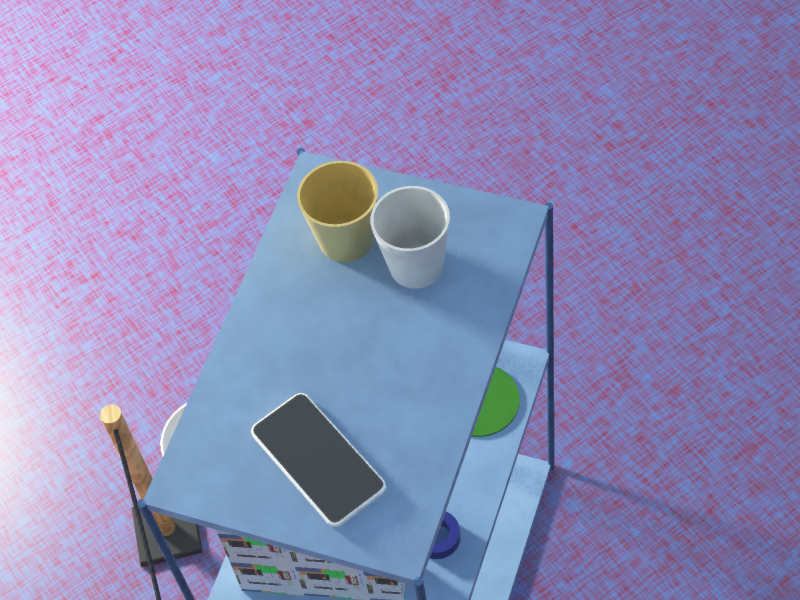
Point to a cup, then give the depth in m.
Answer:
(339,204), 1.797 m

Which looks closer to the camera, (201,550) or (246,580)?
(246,580)

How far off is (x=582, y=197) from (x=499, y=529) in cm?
59.7

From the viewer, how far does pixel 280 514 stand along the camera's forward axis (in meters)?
1.628

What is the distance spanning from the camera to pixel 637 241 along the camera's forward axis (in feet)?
8.343

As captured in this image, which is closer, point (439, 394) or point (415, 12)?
point (439, 394)

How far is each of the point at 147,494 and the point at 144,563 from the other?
0.683m

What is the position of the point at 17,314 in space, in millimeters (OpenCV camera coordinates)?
(-604, 23, 2566)

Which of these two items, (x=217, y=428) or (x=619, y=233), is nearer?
(x=217, y=428)

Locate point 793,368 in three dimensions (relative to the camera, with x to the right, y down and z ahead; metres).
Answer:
(0.581, 0.101, 2.400)

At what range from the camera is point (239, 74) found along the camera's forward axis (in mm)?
2795

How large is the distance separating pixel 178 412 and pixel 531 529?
0.546m

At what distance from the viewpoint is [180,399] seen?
2458mm

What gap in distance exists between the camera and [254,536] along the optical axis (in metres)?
1.622

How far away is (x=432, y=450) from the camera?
165.3 centimetres

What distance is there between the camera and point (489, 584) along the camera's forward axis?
224.2 cm

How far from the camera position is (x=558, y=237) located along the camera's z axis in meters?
2.559

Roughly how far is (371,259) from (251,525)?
33.5cm
